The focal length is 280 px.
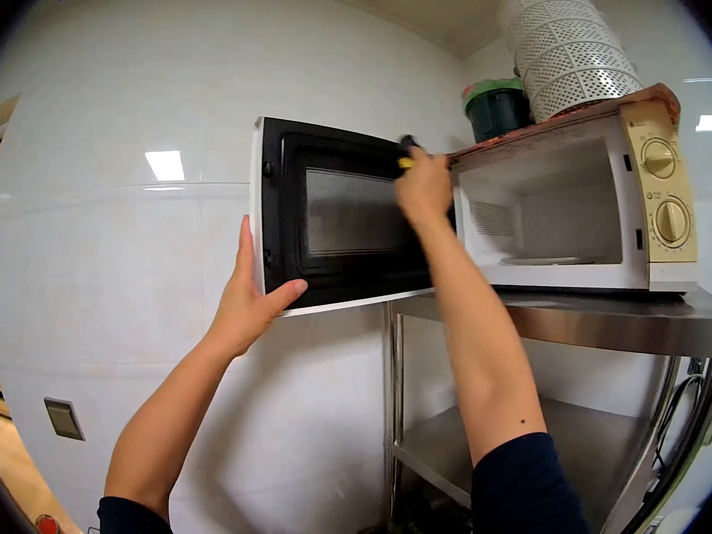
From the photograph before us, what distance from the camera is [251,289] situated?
0.894 ft

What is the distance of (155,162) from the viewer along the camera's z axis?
3.690 ft

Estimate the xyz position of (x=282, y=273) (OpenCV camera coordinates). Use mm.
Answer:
(-84, 8, 305)

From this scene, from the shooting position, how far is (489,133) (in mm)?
403

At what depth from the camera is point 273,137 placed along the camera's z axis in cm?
29.3

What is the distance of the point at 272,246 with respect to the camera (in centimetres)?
30.1

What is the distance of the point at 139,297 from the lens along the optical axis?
13.19 inches

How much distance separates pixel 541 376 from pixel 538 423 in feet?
1.823

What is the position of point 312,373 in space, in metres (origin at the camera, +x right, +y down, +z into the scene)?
(-0.086, 0.209, 0.505)

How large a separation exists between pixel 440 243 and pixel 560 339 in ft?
0.594

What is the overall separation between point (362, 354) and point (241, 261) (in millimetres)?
367

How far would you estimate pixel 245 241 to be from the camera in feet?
0.974

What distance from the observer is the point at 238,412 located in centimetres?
42.9

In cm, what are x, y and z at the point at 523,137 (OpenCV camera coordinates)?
(26.4, -20.6, 33.9)

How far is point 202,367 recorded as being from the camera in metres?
0.225
